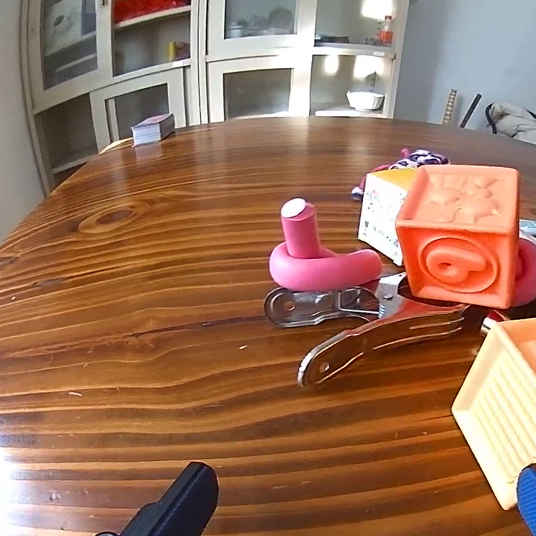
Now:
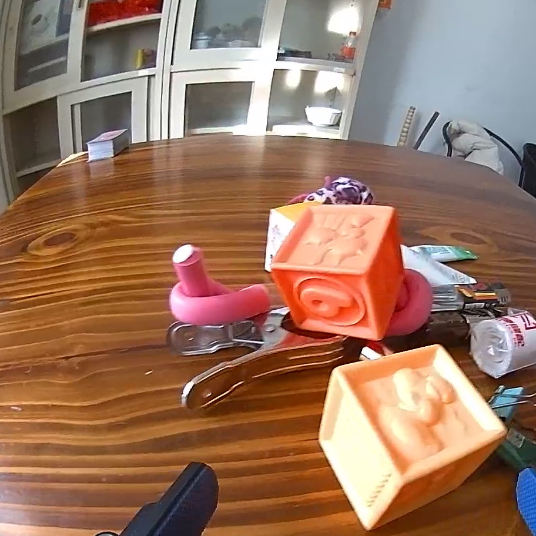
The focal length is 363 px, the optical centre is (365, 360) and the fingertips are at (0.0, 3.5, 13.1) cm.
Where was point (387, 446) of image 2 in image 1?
out of view
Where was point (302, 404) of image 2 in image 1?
[426, 378]
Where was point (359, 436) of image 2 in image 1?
[519, 401]
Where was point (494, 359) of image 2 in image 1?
out of view
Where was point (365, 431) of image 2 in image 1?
[532, 393]
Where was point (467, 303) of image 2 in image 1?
out of view
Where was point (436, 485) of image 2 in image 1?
out of view
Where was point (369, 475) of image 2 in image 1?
[524, 445]
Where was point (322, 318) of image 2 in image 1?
[446, 284]
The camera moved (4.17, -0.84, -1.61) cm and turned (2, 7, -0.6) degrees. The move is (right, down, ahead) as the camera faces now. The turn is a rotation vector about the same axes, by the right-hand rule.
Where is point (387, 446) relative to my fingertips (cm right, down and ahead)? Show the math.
Match in image 1: out of view, so can't triangulate
Depth ≈ 12.2 cm
Right of the camera = (x - centre x) · depth / focal length = (387 - 365) · 12.2 / 363 = 0.7 cm
Down from the camera = (y - centre y) · depth / focal length = (446 - 360) · 12.2 / 363 = 2.9 cm
Offset = (right, down, depth) - fingertips = (0.7, 2.9, 12.2) - (0.0, 3.5, 13.1) = (0.7, -0.6, -0.9) cm
Between the fingers? yes
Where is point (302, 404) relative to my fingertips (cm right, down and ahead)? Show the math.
Match in image 1: (426, 378)
Lens distortion: small
Without the rotation = (426, 378) rotated by (-2, -7, 0.6) degrees = (381, 391)
Shift in x = 381 - 302 = 79 px
Pixels from centre = 381 - 365 = 16 px
Depth = (focal length · move right - pixels from centre · move ahead) / shift = (363 · 4.17 - 16 · (-1.61)) / 79 = (1513.71 - (-25.76)) / 79 = 1539.47 / 79 = 19.5 cm
Right of the camera = (x - centre x) · depth / focal length = (302 - 365) · 19.5 / 363 = -3.4 cm
Down from the camera = (y - centre y) · depth / focal length = (404 - 360) · 19.5 / 363 = 2.4 cm
Offset = (right, down, depth) - fingertips = (-3.4, 2.4, 19.5) - (0.0, 3.5, 13.1) = (-3.4, -1.1, 6.4) cm
Between the fingers? no
